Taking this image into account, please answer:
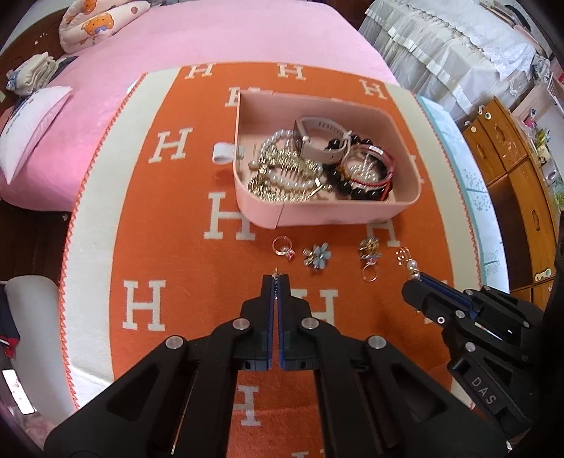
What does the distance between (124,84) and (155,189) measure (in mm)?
566

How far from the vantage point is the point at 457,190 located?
24.8 centimetres

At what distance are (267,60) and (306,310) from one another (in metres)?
0.666

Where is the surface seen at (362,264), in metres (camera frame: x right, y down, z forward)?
(0.080, 0.040, 0.189)

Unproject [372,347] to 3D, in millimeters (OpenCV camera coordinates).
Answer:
(34, 44, 61)

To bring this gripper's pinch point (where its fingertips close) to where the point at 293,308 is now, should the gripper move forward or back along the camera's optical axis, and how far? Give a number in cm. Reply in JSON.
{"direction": "back", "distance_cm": 4.1}

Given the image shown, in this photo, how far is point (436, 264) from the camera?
7.81 inches

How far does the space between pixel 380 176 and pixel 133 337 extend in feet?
0.975

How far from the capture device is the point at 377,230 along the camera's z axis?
20.4 cm

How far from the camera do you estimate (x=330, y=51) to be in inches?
23.22

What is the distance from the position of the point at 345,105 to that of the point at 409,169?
0.098 m

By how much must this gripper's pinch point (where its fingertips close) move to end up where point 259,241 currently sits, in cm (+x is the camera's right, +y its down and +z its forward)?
(-1.5, -1.8, 5.6)

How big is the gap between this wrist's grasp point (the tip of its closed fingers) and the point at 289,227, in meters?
0.072

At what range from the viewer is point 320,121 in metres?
0.221

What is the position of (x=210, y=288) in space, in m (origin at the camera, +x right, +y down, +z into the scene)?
(-0.055, 0.055, 0.168)

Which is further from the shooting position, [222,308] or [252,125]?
[252,125]

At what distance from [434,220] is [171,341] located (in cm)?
28.6

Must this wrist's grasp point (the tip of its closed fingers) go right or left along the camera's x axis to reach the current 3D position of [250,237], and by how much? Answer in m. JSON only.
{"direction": "left", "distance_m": 0.023}

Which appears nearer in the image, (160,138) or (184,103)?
(160,138)

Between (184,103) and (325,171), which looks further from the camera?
(184,103)

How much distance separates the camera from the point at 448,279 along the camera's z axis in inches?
7.61

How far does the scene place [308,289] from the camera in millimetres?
176

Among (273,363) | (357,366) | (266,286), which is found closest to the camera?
(357,366)

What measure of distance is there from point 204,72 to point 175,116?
0.381 ft

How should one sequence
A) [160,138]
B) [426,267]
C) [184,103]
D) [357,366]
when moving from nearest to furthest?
[357,366]
[426,267]
[160,138]
[184,103]

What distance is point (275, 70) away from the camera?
290 millimetres

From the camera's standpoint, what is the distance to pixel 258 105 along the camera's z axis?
20.5 centimetres
